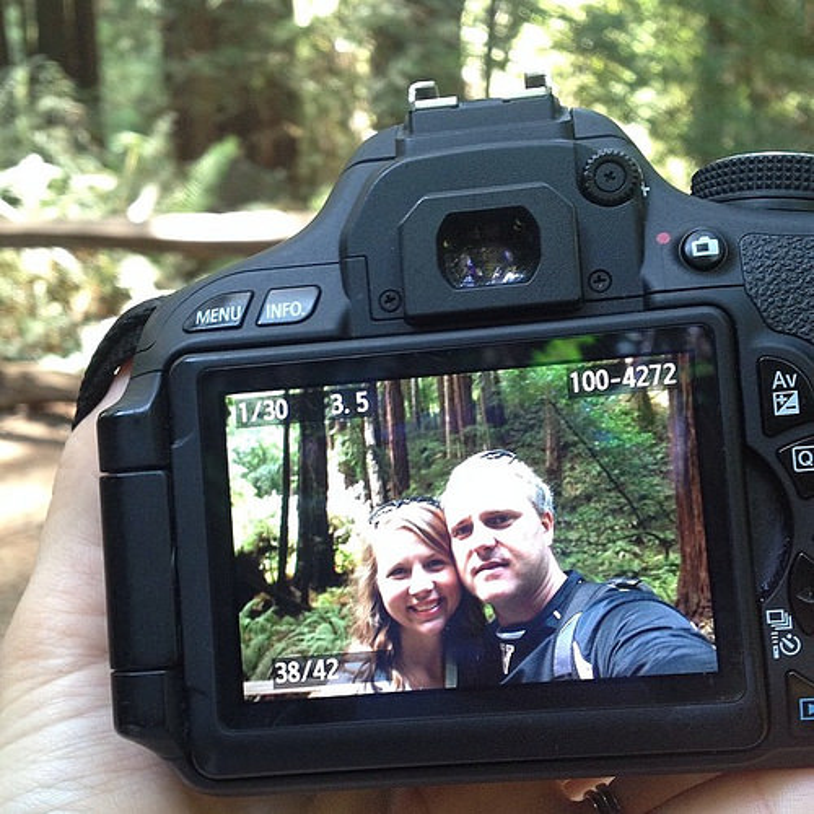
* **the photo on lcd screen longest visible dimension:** 0.062 m.
